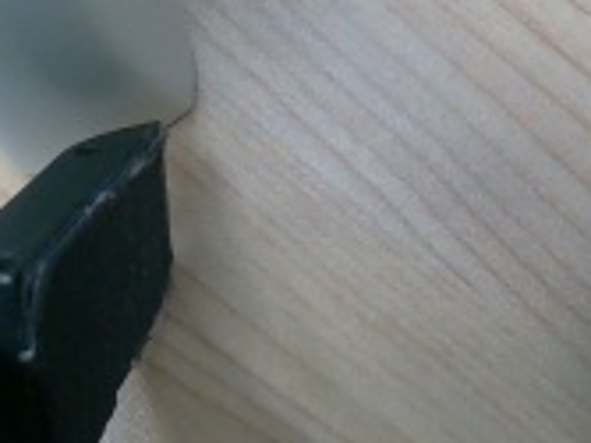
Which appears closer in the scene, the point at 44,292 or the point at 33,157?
the point at 44,292

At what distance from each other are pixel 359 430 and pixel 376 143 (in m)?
0.04

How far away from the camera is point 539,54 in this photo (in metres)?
0.12

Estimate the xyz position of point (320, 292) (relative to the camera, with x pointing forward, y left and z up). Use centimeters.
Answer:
(10.5, -0.4, -0.9)

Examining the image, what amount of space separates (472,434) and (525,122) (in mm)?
46

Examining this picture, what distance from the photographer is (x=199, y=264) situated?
0.11 m

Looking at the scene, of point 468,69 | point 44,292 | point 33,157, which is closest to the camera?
point 44,292

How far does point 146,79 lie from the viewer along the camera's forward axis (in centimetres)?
9.0

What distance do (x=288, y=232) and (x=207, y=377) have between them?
2.2 cm

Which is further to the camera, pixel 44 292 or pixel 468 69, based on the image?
pixel 468 69

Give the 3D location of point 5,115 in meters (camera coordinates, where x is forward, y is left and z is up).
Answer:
(0.088, 0.032, 0.012)

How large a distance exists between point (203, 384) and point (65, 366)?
3.5 cm

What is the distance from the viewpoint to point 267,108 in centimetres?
11.7

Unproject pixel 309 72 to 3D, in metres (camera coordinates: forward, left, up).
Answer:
(0.119, -0.002, 0.023)

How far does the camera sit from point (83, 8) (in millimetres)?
83

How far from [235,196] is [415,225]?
26mm

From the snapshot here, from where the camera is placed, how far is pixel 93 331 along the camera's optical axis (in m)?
0.07

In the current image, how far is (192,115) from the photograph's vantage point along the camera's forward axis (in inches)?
4.62

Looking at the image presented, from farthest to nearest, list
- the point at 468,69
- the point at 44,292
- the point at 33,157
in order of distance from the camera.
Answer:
the point at 468,69 > the point at 33,157 > the point at 44,292

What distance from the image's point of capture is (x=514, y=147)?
0.11m

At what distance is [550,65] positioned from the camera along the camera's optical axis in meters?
0.12

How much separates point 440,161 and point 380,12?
0.094ft
